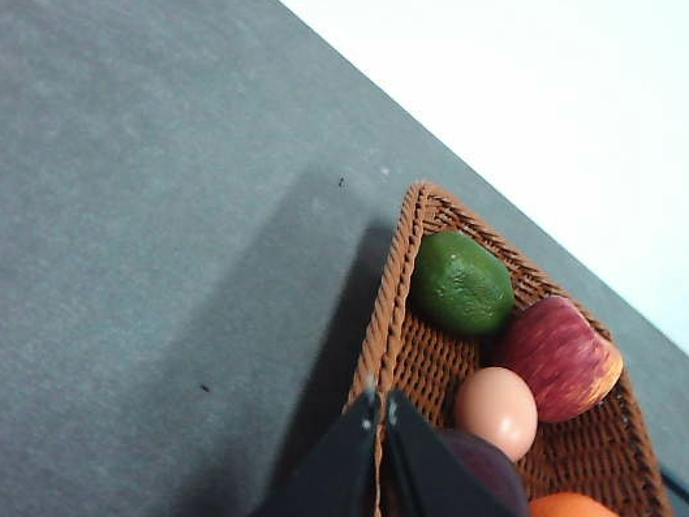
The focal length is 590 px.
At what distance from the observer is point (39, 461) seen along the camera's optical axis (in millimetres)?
195

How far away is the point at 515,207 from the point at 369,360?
0.564 m

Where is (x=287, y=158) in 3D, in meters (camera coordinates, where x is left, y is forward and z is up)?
(0.042, 0.442, 0.074)

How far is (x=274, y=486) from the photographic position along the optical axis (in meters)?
0.241

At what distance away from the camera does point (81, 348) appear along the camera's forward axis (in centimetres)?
23.2

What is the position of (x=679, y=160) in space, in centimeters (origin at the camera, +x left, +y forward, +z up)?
(-39.7, 68.2, 11.6)

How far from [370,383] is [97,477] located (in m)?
0.096

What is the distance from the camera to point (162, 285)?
0.914 feet

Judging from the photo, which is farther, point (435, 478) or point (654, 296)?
point (654, 296)

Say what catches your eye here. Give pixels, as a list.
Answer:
- basket (403, 347)

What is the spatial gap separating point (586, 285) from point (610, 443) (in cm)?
39.5

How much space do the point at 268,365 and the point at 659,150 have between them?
59.7 cm

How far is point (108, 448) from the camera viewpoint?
0.693 feet

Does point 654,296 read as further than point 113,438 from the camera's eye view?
Yes

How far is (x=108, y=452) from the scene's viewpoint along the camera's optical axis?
0.210 m

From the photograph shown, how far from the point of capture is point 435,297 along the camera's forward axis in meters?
0.353

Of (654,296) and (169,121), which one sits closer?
(169,121)

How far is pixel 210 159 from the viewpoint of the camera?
375 mm
